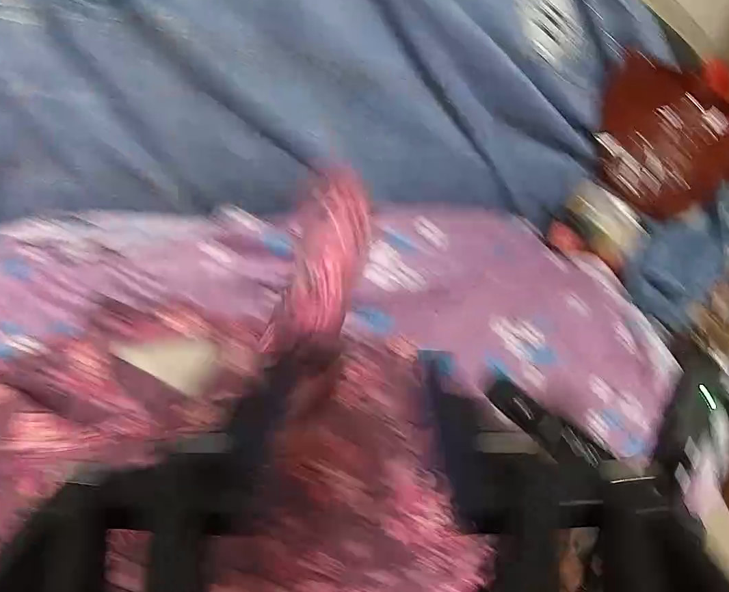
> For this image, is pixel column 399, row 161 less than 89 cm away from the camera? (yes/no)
Yes
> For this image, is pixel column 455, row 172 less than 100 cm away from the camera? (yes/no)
Yes
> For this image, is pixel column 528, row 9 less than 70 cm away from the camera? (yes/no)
Yes
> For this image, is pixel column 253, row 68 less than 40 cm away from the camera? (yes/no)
Yes
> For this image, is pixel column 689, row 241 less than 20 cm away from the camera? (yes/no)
No
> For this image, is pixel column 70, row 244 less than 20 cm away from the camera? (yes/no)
No
